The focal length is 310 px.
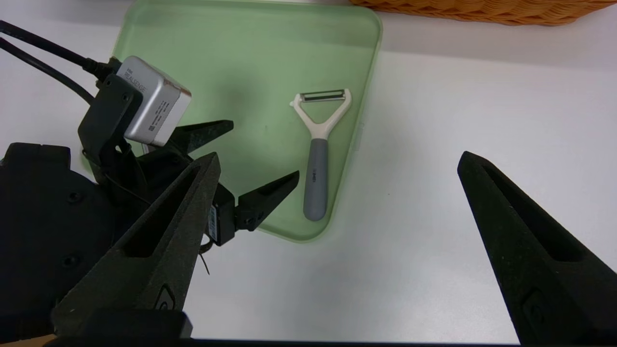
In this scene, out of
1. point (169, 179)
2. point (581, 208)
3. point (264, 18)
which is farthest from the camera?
point (264, 18)

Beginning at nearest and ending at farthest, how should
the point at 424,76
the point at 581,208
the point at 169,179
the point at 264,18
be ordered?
the point at 169,179, the point at 581,208, the point at 424,76, the point at 264,18

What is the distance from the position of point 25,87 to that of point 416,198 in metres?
0.640

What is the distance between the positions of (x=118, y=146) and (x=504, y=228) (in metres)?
0.212

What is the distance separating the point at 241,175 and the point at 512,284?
1.042 feet

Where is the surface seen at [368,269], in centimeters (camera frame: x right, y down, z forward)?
(5.6, 9.3, 30.9)

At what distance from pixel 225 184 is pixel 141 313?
32.1cm

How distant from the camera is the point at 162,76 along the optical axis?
181mm

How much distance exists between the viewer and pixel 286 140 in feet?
1.171

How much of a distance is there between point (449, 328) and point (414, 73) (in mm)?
250

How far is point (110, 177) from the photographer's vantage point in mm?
192

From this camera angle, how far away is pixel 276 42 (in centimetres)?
38.3

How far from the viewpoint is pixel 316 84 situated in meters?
0.357

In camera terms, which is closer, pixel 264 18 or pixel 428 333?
pixel 428 333

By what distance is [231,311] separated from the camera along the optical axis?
0.345 m

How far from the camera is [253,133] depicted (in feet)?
1.217

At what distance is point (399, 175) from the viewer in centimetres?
31.5

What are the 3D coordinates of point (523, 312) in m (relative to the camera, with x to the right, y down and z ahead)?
(0.051, 0.033, 0.074)

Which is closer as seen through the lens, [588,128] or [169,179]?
[169,179]

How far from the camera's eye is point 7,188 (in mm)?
146

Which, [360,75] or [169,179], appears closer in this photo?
[169,179]

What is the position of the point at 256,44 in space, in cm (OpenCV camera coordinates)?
(-6.9, -16.5, 39.2)
